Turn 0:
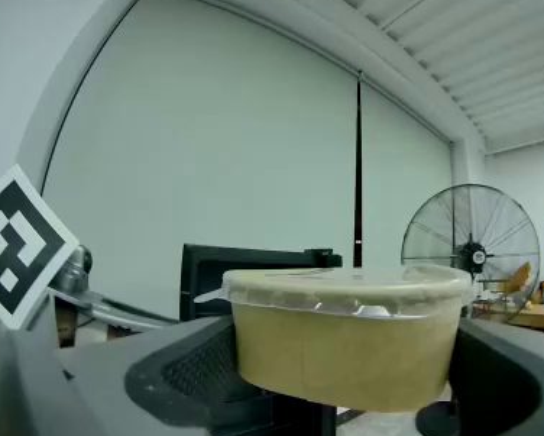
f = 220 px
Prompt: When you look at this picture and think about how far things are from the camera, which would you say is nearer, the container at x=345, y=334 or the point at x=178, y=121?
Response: Going with the container at x=345, y=334.

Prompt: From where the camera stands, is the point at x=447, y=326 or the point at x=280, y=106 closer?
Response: The point at x=447, y=326, by the look of it.

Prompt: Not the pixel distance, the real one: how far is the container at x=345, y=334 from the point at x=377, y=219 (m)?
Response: Just about 1.63 meters.

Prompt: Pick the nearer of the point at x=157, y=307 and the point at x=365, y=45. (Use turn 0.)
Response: The point at x=157, y=307 is nearer.

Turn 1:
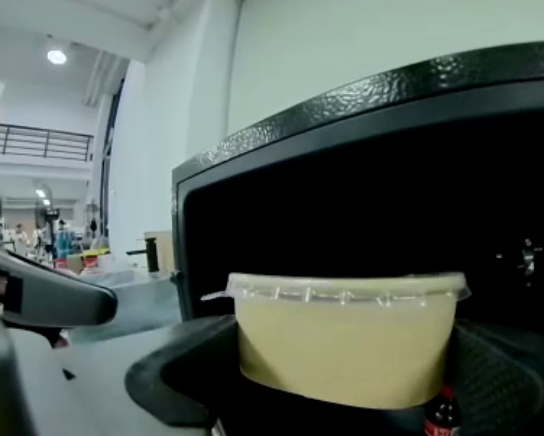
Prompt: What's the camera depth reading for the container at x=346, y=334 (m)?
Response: About 0.08 meters from the camera.

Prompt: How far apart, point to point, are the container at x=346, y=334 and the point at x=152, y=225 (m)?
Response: Around 1.55 meters.

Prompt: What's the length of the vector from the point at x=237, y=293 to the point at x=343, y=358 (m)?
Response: The distance is about 0.06 meters.

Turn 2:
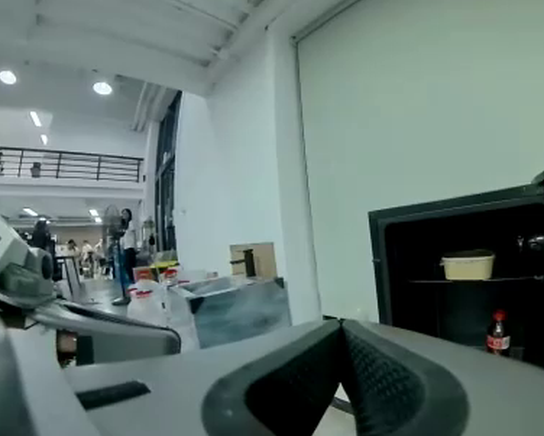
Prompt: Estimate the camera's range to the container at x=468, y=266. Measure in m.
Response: It's about 0.32 meters away.

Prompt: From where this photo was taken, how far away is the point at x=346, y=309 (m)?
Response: Maybe 1.15 meters.

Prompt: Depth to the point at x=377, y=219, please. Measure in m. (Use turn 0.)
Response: Somewhere near 1.50 meters.

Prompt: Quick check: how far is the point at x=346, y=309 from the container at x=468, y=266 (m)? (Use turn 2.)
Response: They're about 0.93 meters apart.

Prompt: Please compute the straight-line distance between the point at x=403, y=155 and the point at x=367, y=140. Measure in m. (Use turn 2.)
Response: About 0.23 meters.

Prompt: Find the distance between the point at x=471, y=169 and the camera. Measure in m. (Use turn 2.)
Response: Close to 0.63 meters.

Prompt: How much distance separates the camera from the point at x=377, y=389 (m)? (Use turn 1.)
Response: The depth is 0.07 meters.

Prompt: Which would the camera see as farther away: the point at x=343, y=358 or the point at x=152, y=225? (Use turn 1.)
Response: The point at x=152, y=225, it's more distant.

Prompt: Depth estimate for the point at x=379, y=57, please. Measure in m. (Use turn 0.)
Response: Looks like 1.49 meters.

